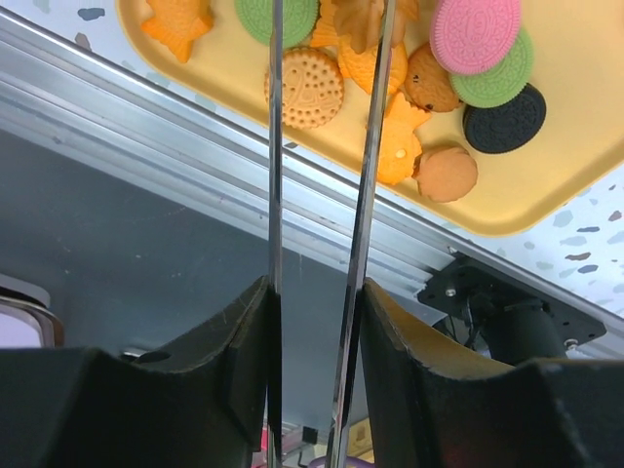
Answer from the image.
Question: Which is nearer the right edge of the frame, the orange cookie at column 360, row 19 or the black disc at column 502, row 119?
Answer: the black disc

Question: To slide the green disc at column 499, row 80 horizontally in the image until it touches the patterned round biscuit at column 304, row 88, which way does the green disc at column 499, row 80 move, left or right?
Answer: left

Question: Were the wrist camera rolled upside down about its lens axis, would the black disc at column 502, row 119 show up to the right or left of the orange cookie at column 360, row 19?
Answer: left

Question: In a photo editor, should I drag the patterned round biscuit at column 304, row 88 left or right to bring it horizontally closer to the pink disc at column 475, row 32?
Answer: right

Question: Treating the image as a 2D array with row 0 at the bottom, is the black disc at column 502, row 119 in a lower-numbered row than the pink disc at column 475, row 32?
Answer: yes

